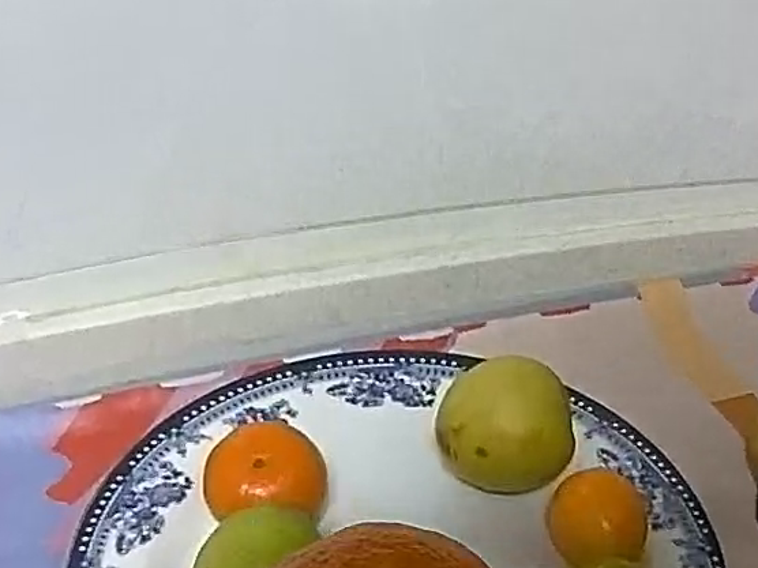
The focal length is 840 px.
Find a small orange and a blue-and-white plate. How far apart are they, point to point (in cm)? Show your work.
Small orange: at (261, 466), depth ≈ 26.6 cm
Blue-and-white plate: at (360, 405), depth ≈ 33.0 cm
Difference across the image ≈ 3.6 cm
Depth difference = 33.0 - 26.6 = 6.4 cm
Total distance = sqrt(difference across the image^2 + depth difference^2) = sqrt(3.6^2 + 6.4^2) = 7.3 cm
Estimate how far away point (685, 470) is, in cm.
31.1
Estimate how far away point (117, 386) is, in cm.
33.5
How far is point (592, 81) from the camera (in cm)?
33.1
